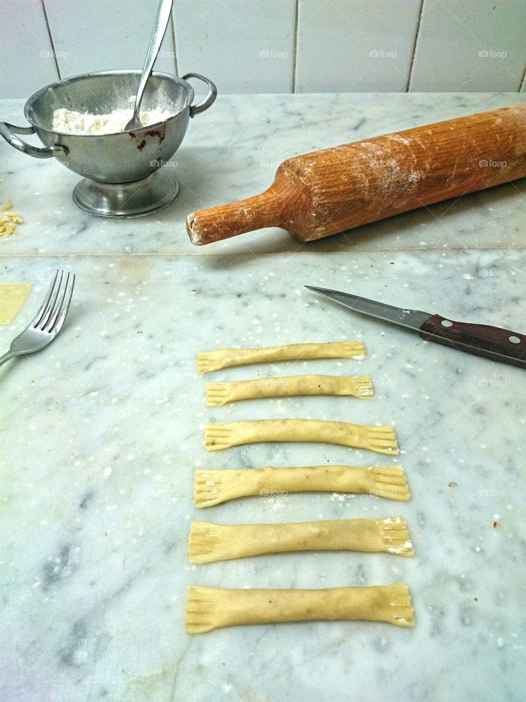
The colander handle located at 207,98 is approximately 28 mm in width.
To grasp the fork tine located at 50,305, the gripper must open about 5 mm.
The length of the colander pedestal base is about 79 mm.
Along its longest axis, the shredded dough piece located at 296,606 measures 108 mm.
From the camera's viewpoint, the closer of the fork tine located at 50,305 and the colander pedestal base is the fork tine.
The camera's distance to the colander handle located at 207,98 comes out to 570 mm.
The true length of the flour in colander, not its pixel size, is 88 mm.
